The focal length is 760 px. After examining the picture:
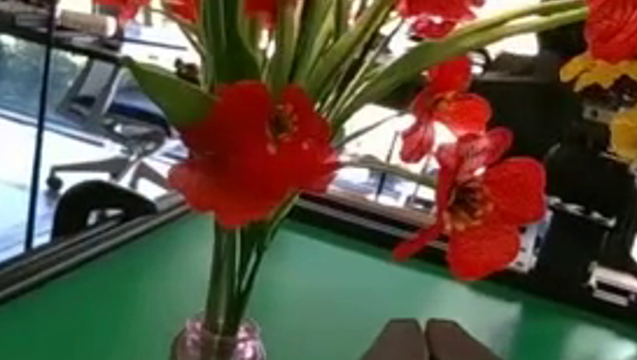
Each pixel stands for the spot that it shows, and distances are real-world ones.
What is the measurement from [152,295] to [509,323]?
30.1cm

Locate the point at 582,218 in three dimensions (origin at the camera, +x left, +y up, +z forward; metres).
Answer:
(-0.248, -0.037, 0.700)

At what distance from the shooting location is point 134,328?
1.619 ft

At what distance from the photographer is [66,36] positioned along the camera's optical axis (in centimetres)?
252.5

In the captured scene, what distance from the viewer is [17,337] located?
455 mm

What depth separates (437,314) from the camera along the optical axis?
0.627 metres

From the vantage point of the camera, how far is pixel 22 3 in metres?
2.649

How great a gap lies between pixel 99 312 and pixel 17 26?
2196 mm

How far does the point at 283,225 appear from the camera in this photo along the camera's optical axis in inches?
29.77

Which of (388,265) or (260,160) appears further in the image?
(388,265)

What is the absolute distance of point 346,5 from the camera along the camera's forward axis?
19.9 centimetres

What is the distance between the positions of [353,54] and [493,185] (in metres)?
0.061

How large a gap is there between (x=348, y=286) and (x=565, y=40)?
26.3cm

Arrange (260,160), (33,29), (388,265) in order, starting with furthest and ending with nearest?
1. (33,29)
2. (388,265)
3. (260,160)

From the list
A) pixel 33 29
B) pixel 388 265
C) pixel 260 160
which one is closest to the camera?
pixel 260 160

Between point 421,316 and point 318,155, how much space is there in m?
0.450

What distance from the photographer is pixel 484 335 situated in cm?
60.4

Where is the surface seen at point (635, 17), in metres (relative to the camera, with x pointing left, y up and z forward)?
(-0.101, 0.051, 0.240)

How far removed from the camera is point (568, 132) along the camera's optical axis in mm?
552

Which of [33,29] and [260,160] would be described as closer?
[260,160]

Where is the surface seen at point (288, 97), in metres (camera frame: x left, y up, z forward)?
(0.007, 0.020, 0.188)

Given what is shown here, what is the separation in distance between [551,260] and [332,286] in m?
0.228
